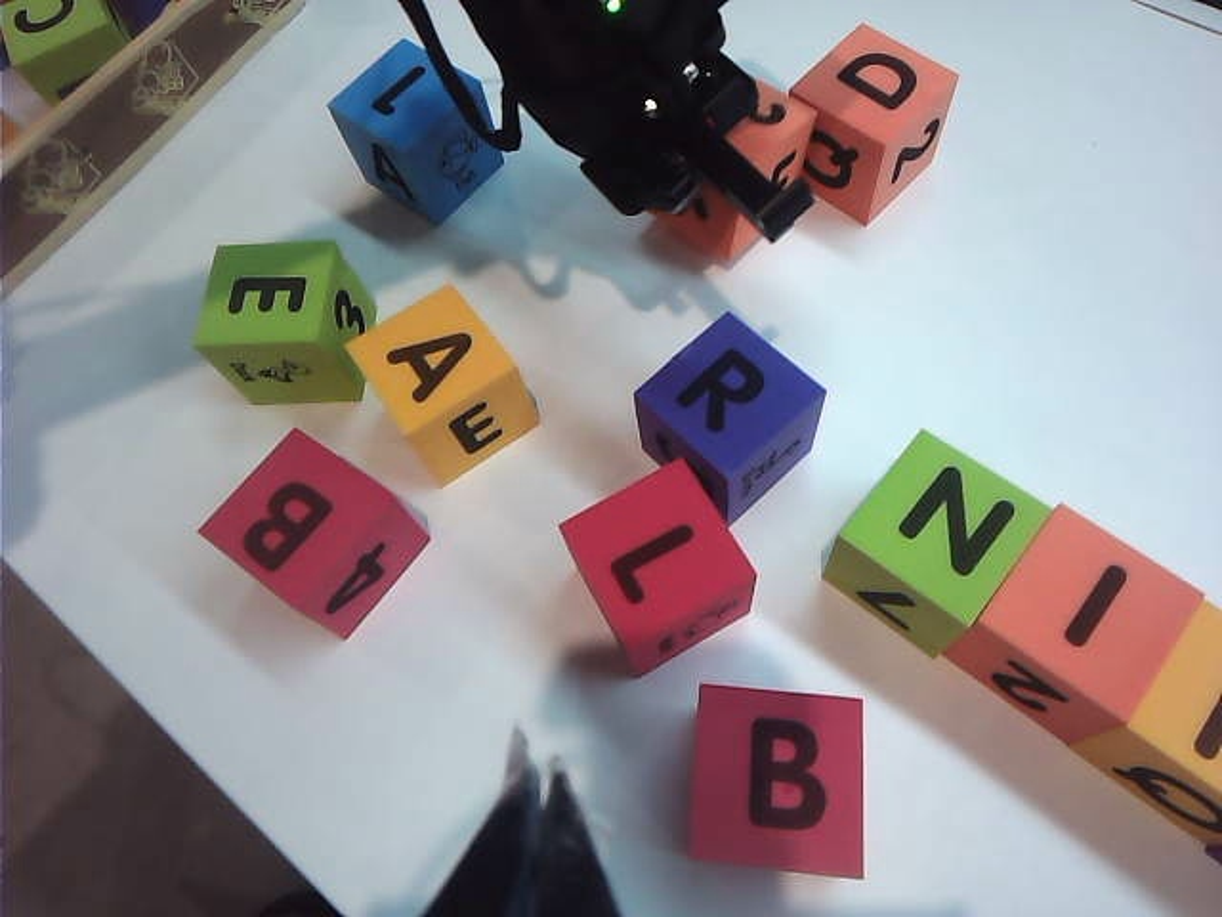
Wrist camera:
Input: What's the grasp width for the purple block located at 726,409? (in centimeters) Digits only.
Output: 6.7
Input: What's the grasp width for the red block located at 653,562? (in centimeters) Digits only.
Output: 5.1
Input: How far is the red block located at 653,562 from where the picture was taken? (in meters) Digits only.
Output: 0.294
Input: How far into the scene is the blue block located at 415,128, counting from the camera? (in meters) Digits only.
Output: 0.385
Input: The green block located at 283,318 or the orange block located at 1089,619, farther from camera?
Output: green block
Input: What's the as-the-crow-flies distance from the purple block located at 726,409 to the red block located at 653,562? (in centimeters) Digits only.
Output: 6.3
